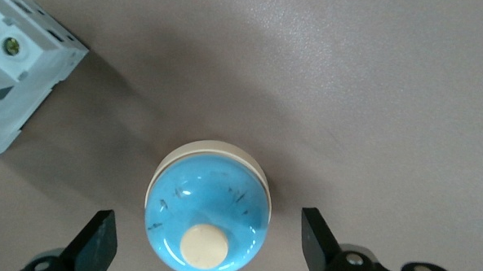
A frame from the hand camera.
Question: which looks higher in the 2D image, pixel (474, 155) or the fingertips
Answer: pixel (474, 155)

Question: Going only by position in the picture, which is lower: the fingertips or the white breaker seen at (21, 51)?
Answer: the fingertips

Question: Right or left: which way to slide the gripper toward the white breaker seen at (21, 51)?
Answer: left

